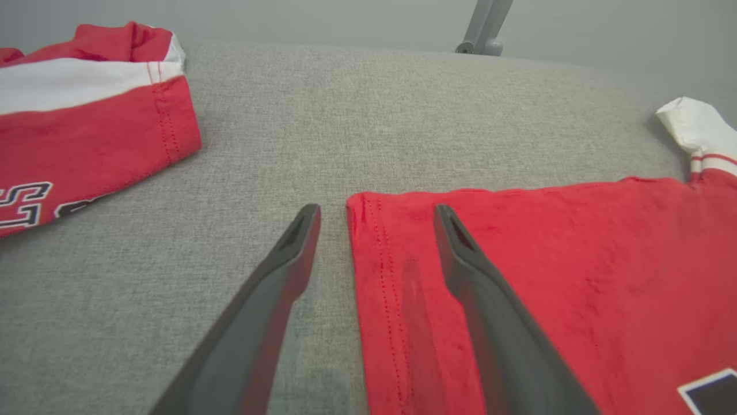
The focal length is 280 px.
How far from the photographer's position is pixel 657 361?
0.392 feet

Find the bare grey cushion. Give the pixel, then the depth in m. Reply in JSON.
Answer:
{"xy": [345, 116], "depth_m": 0.193}

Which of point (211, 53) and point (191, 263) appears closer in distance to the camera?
point (191, 263)

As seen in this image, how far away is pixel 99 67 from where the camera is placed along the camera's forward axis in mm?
141

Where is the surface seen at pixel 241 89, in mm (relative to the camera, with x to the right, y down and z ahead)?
(-89, -78, 200)

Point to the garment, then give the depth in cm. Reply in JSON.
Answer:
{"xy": [547, 277], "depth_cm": 13.7}

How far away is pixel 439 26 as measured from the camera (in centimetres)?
48.7

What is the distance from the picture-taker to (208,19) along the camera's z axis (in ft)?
1.387

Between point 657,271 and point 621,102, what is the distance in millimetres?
171

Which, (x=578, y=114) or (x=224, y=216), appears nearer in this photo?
(x=224, y=216)

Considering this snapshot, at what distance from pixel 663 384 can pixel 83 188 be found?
285 mm

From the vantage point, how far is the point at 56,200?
12.7 cm

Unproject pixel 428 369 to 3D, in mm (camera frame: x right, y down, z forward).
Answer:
(25, 70, 114)

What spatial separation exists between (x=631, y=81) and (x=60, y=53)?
45.1cm

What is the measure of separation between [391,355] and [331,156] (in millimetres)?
111

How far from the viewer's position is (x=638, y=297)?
0.133 metres

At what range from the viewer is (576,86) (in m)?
0.244

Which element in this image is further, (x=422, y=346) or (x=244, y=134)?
(x=244, y=134)

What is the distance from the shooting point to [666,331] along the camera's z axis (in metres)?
0.126
